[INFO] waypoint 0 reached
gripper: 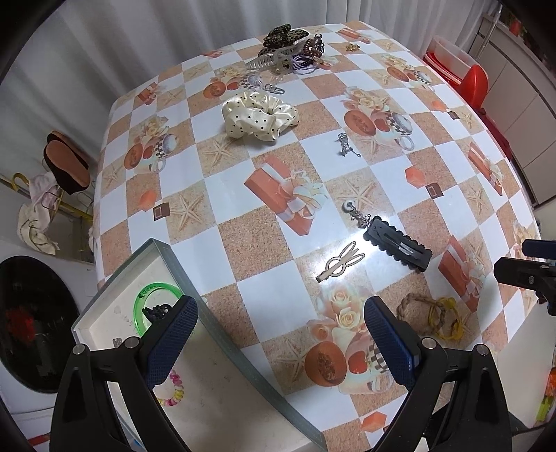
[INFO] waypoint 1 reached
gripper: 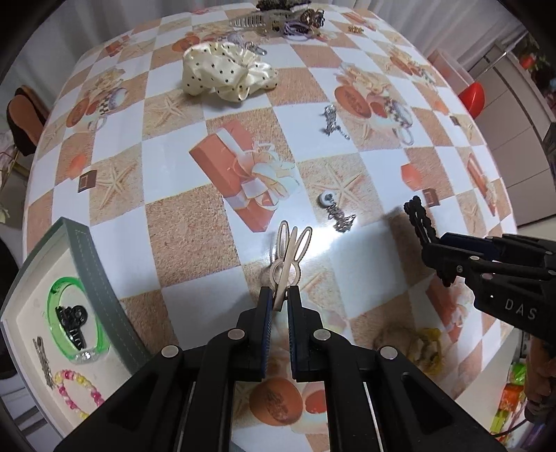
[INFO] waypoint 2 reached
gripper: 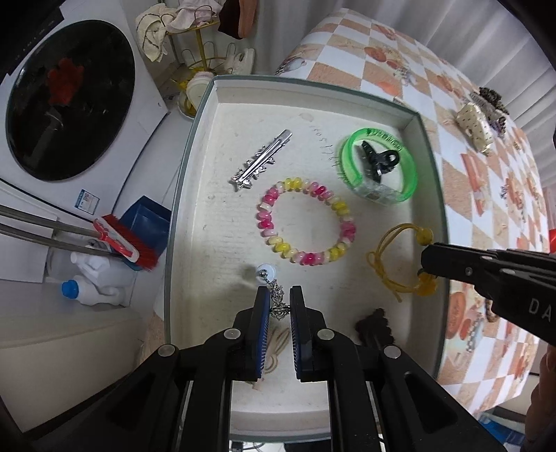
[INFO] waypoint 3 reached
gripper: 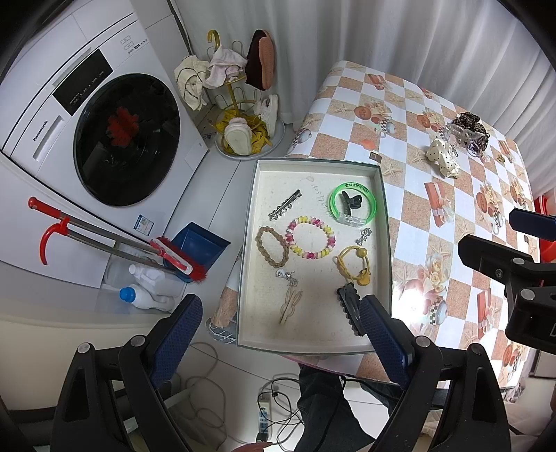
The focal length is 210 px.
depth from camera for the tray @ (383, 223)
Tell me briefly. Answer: The tray @ (383, 223) sits about 30.6 centimetres away.
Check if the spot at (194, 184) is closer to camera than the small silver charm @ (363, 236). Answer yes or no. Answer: no
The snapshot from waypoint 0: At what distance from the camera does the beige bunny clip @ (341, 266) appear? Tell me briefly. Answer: Somewhere near 21.1 centimetres.
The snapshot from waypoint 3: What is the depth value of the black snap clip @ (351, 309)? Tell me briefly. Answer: Depth: 28.8 centimetres.
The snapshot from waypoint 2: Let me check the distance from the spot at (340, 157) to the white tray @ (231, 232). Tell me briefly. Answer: My estimate is 11.4 centimetres.
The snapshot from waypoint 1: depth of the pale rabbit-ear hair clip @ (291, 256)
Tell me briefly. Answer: Its depth is about 14.6 centimetres.
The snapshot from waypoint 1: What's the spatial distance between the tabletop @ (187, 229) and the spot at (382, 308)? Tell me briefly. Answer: 16.8 centimetres
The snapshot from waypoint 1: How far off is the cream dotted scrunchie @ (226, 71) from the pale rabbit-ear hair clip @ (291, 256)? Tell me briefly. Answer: My estimate is 15.9 centimetres.
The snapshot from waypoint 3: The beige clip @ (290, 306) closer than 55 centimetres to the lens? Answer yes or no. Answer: yes
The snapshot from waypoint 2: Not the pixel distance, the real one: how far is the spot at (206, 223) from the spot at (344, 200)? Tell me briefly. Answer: Straight line: 11.2 centimetres.
